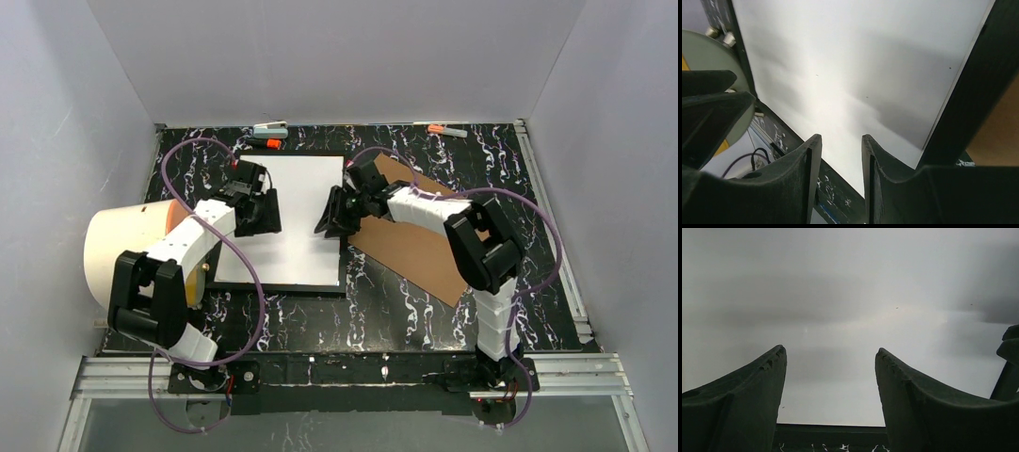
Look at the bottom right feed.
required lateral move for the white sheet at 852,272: right
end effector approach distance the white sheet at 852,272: 6.8 cm
